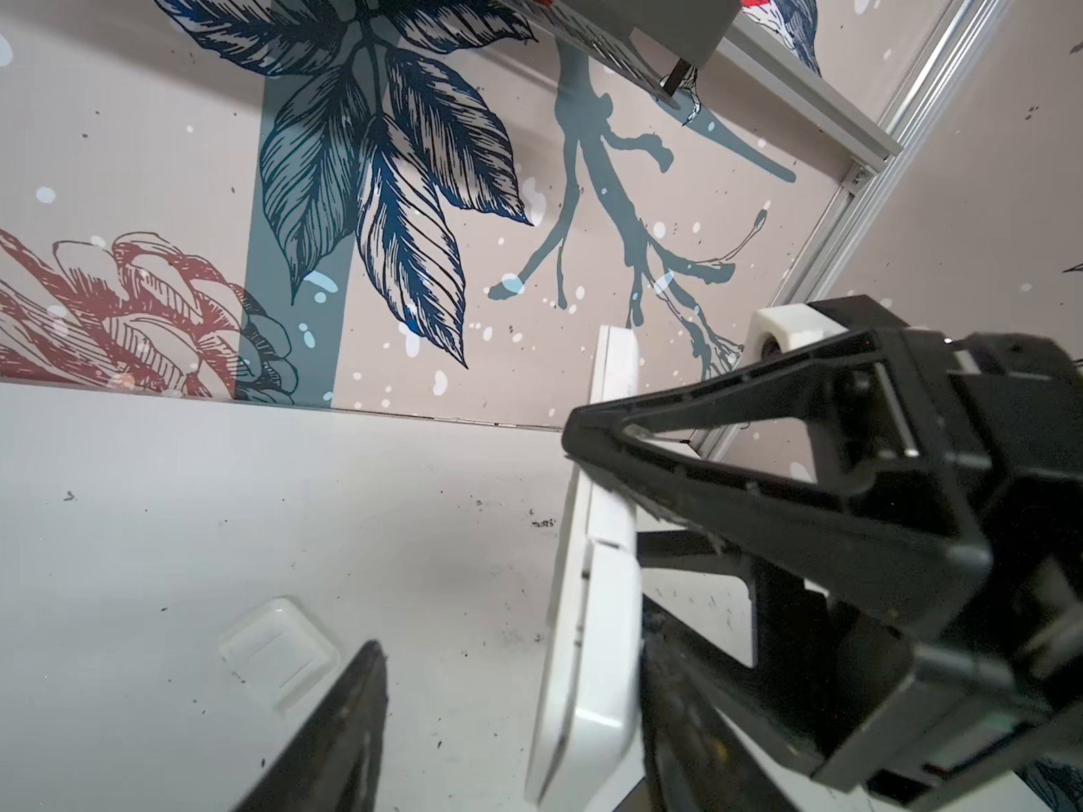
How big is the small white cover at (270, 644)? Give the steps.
True size: about 5.2 cm
Opposite edges: (248, 617), (309, 691)
Size in the image = sqrt((309 - 248)^2 + (691 - 617)^2) = 96 px
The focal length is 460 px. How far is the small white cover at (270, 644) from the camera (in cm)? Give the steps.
Depth = focal length * true size / size in the image = 460 * 5.2 / 96 = 24.9 cm
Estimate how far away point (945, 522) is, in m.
0.073
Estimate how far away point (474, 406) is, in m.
0.557
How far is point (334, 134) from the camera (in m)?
0.378
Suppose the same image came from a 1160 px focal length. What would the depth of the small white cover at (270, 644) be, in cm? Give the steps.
Depth = focal length * true size / size in the image = 1160 * 5.2 / 96 = 62.8 cm
